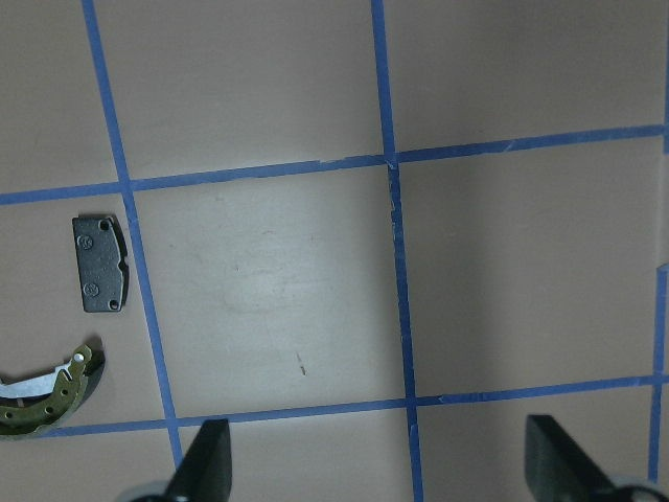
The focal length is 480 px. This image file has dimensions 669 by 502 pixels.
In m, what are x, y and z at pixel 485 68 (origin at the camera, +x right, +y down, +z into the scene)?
(0.126, -0.157, 0.412)

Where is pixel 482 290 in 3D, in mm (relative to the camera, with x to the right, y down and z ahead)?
(136, 35, 455)

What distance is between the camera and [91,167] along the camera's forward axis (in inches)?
17.10

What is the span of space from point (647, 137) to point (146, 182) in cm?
44.4

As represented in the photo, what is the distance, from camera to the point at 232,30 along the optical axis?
408 mm

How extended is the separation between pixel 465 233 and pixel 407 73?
0.150 metres

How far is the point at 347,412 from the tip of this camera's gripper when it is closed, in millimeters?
340

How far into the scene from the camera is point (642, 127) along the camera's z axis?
0.420 m

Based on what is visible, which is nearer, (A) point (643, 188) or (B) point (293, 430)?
(A) point (643, 188)

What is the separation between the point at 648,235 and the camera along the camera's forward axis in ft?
1.447

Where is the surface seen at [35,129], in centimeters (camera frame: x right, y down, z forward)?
(-26.7, -11.0, 42.8)

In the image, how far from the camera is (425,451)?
1.618ft

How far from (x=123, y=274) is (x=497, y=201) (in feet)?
1.141

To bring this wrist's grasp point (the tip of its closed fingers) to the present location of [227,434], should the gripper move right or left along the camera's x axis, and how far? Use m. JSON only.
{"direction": "left", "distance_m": 0.044}

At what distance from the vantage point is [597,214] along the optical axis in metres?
0.438

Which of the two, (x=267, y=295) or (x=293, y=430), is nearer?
(x=267, y=295)

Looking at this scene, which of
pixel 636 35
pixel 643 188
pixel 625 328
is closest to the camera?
pixel 636 35

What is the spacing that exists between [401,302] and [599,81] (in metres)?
0.257

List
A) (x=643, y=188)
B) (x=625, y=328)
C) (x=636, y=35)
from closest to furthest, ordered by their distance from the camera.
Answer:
(x=636, y=35) < (x=643, y=188) < (x=625, y=328)

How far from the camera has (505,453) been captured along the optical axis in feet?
1.616

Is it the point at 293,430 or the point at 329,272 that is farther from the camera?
the point at 293,430

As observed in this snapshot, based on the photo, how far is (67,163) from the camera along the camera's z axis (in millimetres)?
434

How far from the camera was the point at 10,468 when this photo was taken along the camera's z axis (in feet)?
1.651

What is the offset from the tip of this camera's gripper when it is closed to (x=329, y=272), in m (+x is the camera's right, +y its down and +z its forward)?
(-0.019, -0.039, 0.293)

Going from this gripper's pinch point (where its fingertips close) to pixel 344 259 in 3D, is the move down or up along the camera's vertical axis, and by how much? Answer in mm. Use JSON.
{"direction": "up", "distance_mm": 51}

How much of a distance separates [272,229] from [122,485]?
31.9 cm

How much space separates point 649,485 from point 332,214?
428 mm
